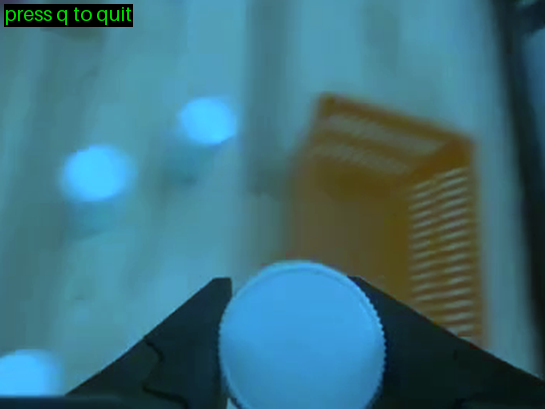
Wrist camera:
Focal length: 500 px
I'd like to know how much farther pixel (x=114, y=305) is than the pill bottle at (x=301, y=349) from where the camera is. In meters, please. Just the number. 0.183
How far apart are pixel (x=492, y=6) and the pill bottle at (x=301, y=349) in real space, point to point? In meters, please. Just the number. 0.478
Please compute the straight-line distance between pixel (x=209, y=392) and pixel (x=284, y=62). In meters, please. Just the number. 0.313
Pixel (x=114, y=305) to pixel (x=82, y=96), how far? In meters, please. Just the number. 0.126
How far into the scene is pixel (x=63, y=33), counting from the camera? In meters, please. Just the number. 0.300
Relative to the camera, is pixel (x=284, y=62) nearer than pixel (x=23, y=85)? No
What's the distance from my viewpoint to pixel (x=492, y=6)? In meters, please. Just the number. 0.466
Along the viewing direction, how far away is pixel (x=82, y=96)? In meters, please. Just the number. 0.292
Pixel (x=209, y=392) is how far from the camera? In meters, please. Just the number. 0.072
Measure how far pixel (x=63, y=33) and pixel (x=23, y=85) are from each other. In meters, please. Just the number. 0.045
